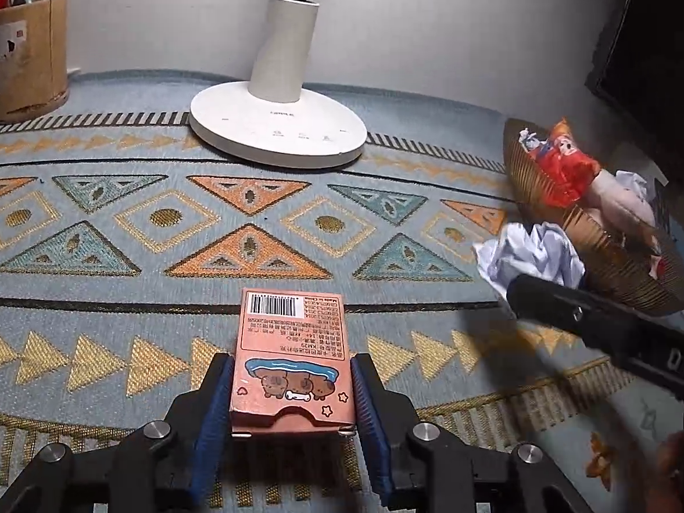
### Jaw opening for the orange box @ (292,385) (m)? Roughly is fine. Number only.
0.04

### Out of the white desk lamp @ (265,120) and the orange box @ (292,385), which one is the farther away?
white desk lamp

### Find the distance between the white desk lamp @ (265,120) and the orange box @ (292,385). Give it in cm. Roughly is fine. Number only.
23

